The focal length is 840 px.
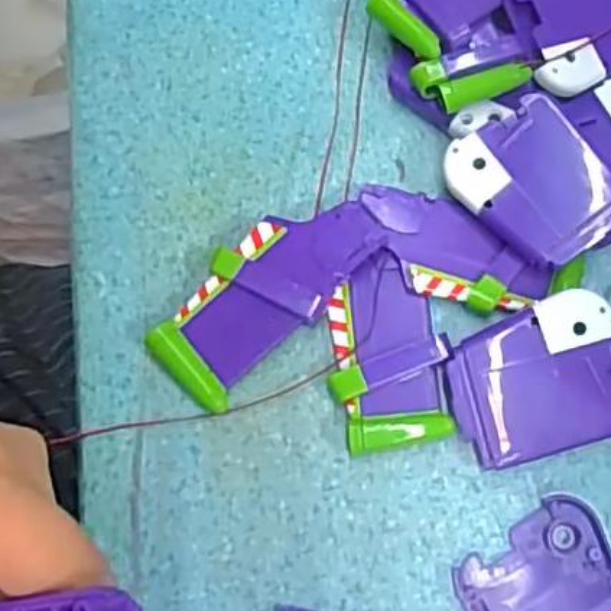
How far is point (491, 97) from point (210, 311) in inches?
5.30

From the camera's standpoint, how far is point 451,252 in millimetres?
311

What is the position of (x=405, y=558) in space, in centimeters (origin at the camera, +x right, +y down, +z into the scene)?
(3.6, 8.6, 29.8)

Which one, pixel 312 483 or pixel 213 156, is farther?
pixel 213 156

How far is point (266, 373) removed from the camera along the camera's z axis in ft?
1.049

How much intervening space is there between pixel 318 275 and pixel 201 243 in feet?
0.173

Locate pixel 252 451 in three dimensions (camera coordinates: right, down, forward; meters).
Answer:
(-0.017, 0.050, 0.313)

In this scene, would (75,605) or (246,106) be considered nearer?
(75,605)

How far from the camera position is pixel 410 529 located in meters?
0.300

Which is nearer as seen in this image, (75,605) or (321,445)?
(75,605)

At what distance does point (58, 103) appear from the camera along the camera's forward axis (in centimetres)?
72.8

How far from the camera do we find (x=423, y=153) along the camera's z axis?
334mm

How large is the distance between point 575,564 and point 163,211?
0.199 m

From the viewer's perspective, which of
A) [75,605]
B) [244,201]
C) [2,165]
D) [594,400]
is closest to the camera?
[75,605]

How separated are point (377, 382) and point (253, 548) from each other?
6.9 centimetres

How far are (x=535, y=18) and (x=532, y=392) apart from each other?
0.484 feet

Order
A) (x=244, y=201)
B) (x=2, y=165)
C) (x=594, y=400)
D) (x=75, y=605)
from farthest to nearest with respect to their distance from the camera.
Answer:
(x=2, y=165)
(x=244, y=201)
(x=594, y=400)
(x=75, y=605)

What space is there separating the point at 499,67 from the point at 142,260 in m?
0.157

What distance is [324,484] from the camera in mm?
308

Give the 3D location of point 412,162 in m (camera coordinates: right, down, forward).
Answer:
(0.043, -0.058, 0.334)

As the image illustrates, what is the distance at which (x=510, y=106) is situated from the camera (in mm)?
317

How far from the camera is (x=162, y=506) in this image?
0.313 m

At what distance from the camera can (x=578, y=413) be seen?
0.287 metres
